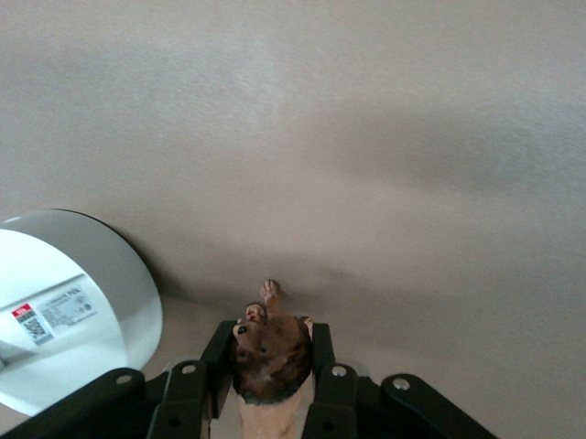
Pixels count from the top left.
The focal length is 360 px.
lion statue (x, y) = (270, 341)
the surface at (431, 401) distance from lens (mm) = 102
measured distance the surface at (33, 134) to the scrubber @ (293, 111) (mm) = Not in the image
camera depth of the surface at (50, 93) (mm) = 184
